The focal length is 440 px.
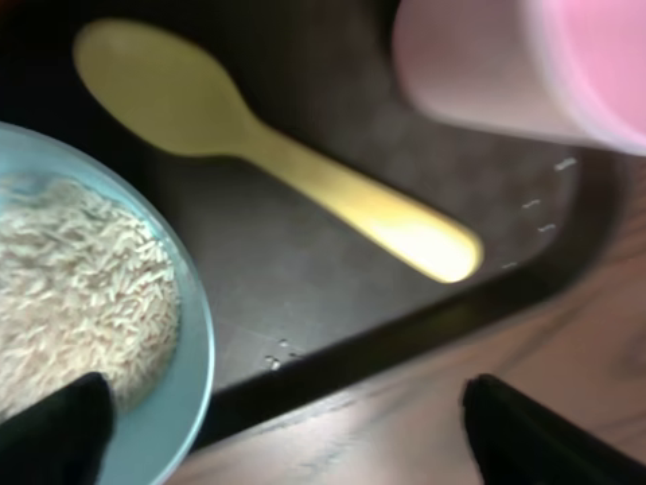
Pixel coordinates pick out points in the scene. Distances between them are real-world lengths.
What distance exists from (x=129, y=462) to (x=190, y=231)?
0.259ft

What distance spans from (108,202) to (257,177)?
0.165 feet

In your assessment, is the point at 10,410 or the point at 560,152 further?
the point at 560,152

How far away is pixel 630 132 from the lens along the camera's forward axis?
0.091m

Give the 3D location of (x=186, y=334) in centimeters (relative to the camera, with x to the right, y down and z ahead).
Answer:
(-4.6, 3.1, 14.4)

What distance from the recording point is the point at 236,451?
0.590 feet

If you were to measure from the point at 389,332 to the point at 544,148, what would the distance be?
3.83 inches

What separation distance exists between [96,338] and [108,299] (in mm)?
15

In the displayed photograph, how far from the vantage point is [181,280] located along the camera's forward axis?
0.144 meters

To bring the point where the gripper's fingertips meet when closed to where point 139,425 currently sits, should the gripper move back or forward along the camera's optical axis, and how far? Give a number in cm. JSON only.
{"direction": "forward", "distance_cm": 4.9}

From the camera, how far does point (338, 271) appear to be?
171mm

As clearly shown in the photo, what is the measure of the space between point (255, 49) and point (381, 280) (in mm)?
98

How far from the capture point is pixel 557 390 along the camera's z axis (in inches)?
8.60

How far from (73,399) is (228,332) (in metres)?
0.086

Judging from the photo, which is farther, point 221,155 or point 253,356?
point 253,356

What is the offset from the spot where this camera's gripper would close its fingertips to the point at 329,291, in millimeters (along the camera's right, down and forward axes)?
(11, -15, 77)

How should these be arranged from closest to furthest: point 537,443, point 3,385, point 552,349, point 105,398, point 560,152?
point 537,443, point 105,398, point 3,385, point 560,152, point 552,349

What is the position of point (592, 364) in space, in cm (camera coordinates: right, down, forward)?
(13.0, 5.9, 22.0)

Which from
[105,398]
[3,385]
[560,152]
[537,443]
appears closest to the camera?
[537,443]

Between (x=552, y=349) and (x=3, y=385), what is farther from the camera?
(x=552, y=349)

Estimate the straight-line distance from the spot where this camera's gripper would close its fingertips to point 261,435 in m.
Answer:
0.100

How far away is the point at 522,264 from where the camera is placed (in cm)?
19.2

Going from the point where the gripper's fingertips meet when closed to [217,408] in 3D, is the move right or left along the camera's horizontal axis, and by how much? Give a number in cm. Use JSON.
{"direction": "left", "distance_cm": 3.2}

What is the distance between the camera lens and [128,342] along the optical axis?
14.4cm

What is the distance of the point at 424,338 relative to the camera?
17.8 centimetres

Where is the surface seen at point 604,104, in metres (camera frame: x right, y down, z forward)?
(0.054, -0.027, 0.089)

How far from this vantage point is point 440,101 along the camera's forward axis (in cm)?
14.4
